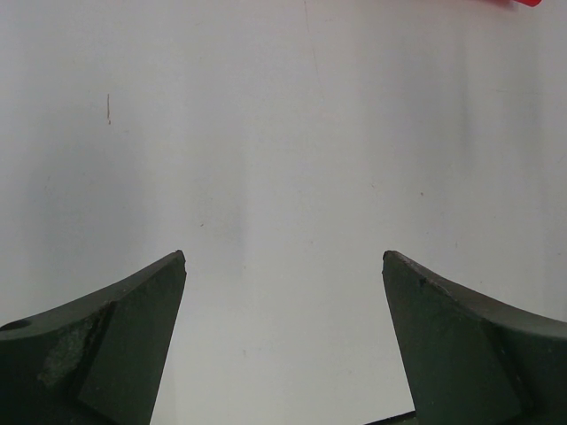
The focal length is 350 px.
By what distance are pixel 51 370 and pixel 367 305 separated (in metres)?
0.343

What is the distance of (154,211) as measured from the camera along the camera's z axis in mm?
298

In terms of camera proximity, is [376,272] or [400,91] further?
[400,91]

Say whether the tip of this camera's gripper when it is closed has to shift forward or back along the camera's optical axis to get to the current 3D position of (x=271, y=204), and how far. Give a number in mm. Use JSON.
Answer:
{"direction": "forward", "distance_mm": 189}

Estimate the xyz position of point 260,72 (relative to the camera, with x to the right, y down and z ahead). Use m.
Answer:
(-0.026, -0.142, 0.342)

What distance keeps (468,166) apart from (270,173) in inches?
10.64

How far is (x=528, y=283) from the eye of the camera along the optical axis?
47.4cm

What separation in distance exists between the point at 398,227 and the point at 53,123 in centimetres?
34.7

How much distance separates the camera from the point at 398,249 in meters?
0.394

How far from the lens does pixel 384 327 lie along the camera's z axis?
38.2 centimetres

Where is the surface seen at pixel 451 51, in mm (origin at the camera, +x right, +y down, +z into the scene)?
(212, -211, 442)

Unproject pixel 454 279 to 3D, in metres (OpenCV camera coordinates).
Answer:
(0.206, 0.079, 0.423)

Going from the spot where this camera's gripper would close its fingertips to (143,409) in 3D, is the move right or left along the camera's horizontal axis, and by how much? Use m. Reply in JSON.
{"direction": "left", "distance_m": 0.042}

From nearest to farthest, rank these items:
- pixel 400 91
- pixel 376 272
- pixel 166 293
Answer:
pixel 166 293
pixel 376 272
pixel 400 91

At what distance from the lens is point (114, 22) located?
11.56 inches

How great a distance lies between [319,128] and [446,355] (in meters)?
0.301

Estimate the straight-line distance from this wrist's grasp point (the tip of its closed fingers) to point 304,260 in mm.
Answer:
203

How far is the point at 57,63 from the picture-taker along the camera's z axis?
0.276m

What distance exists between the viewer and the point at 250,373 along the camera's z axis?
322 mm

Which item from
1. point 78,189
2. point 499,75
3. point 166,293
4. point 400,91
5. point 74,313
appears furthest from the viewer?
point 499,75

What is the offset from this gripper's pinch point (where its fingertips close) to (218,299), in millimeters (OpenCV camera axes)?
(-60, 59, 165)

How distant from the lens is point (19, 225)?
0.260 m

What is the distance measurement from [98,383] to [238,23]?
13.45 inches

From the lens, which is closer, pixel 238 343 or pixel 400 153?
pixel 238 343

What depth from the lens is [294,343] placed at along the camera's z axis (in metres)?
0.341

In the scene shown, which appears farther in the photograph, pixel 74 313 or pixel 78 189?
pixel 78 189

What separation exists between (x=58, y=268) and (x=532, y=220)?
22.37 inches
